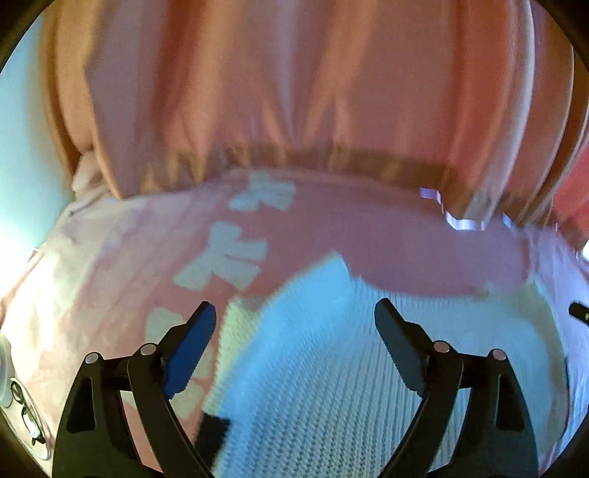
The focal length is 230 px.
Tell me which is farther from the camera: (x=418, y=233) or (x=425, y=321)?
(x=418, y=233)

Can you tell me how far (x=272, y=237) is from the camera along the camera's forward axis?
0.27 m

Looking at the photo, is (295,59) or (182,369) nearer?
(182,369)

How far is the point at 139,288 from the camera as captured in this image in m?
0.21

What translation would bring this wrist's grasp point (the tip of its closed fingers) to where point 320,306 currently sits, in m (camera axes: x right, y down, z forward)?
(0.023, 0.025, 0.068)

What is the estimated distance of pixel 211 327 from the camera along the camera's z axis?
0.10 metres

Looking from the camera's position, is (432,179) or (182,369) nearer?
(182,369)

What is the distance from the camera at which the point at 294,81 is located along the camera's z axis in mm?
246

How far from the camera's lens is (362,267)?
24.3cm

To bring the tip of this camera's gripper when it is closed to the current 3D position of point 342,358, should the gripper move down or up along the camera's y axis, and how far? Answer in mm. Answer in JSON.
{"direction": "down", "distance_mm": 65}

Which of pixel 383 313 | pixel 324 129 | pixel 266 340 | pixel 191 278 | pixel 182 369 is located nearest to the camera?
pixel 182 369

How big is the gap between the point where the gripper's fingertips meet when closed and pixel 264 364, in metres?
0.08

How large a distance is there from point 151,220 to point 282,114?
245 millimetres

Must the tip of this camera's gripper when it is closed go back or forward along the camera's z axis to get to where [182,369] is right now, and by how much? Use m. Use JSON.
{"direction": "back", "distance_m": 0.063}

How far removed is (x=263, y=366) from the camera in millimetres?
164

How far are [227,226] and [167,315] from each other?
0.14 m

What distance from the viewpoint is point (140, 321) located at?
18.6cm

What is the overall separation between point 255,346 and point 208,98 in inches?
11.74

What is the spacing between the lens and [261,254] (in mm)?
252

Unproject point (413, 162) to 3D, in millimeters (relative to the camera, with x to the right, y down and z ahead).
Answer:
(190, -125, 314)

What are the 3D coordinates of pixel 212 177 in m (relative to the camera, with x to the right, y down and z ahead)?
(-0.131, -0.101, 0.344)

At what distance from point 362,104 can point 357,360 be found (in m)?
0.31

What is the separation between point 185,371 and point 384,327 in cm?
8.9

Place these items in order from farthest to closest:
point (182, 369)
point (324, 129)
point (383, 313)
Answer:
point (324, 129)
point (383, 313)
point (182, 369)

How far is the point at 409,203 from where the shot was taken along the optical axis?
326 mm

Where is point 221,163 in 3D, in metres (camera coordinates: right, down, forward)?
(-0.116, -0.124, 0.337)

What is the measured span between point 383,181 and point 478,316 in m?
0.26
